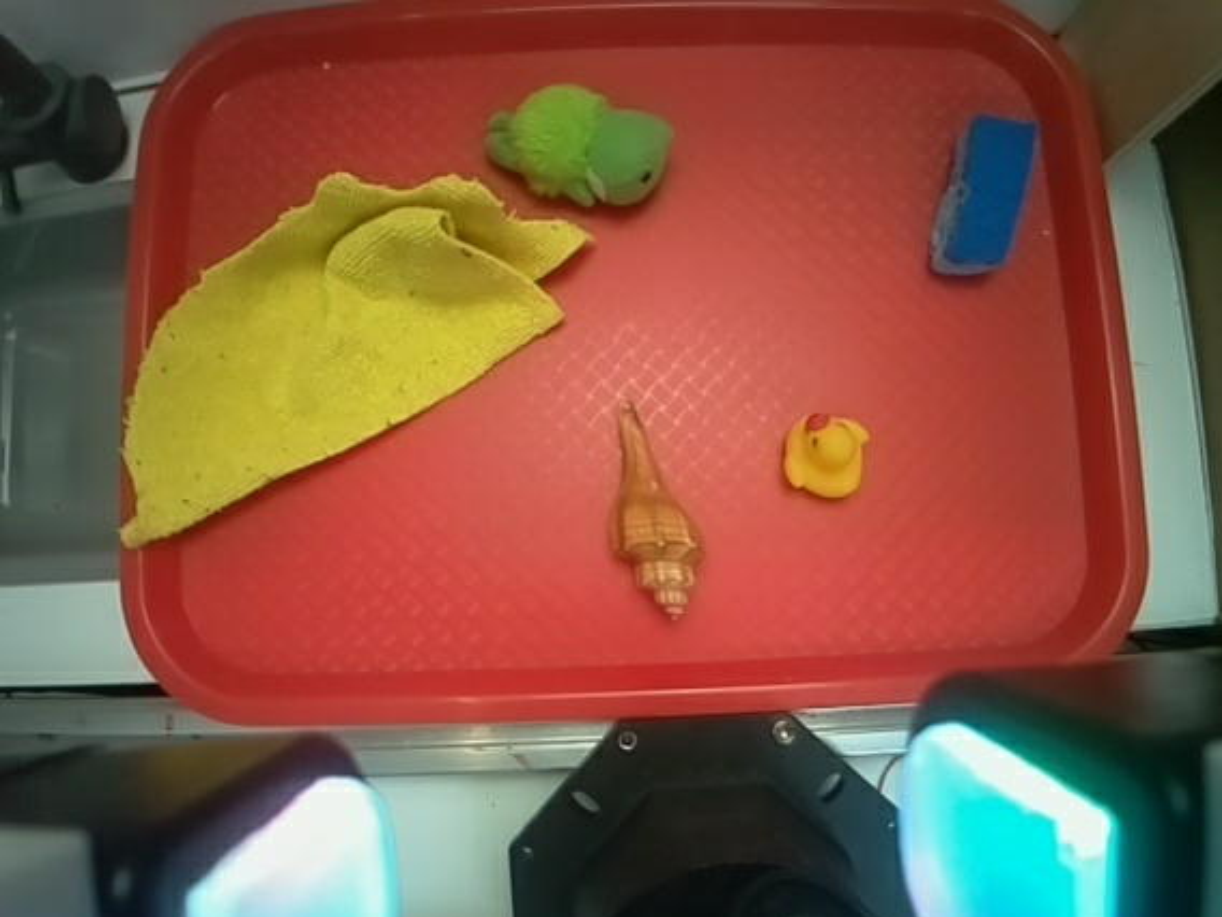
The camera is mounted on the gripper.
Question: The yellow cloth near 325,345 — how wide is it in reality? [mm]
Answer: 86mm

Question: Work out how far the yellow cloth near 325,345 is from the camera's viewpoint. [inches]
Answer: 11.0in

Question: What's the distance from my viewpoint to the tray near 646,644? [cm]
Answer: 28.2cm

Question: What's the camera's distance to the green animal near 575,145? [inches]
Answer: 10.6in

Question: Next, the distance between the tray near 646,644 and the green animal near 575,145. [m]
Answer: 0.196m

